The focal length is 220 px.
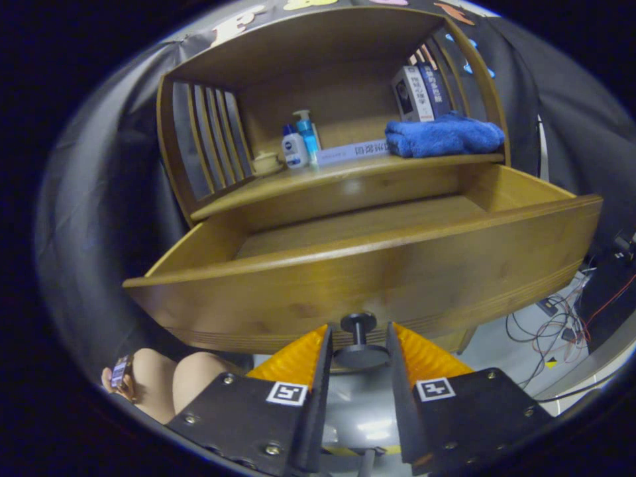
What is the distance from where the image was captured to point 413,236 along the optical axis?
0.382 feet

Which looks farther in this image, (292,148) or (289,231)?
(292,148)

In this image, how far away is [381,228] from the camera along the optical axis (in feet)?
1.163

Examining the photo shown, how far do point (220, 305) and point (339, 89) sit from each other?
2.174 ft

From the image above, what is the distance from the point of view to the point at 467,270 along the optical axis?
0.118m

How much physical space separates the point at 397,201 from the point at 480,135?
24.5cm

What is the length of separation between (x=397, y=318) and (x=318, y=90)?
2.211 ft

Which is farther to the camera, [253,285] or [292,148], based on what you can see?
[292,148]

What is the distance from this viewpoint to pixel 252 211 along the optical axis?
1.558ft

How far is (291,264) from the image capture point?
13.0 cm

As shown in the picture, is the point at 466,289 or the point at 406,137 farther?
the point at 406,137

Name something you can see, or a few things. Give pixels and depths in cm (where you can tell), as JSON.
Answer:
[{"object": "small cup", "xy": [265, 162], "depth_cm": 53.6}, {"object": "upright box", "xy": [416, 93], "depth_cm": 33.1}, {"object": "flat white box", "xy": [353, 152], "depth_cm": 43.2}, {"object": "dark round knob", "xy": [360, 356]}, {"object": "folded blue towel", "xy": [444, 137], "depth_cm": 22.4}]

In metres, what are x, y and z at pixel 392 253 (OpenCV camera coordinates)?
(0.043, 0.010, 0.119)

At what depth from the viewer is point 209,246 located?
1.167 feet

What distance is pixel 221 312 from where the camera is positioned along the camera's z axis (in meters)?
0.160

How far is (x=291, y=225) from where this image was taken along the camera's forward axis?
483 millimetres

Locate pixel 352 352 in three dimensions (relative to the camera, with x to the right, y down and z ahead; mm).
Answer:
(17, 75, 107)

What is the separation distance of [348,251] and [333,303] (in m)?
0.045
